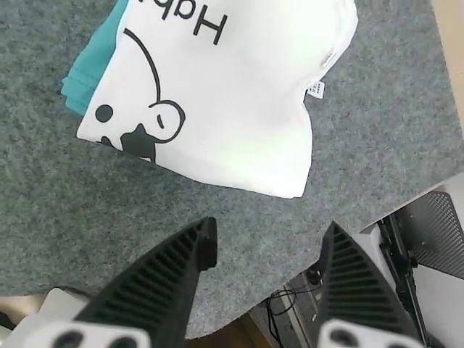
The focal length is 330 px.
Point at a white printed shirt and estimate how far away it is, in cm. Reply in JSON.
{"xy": [232, 94], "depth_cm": 20.7}
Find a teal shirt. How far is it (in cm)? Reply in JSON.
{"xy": [83, 72], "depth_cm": 20.9}
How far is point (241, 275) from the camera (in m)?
0.273
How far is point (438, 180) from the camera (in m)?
0.358
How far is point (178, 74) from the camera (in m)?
0.204
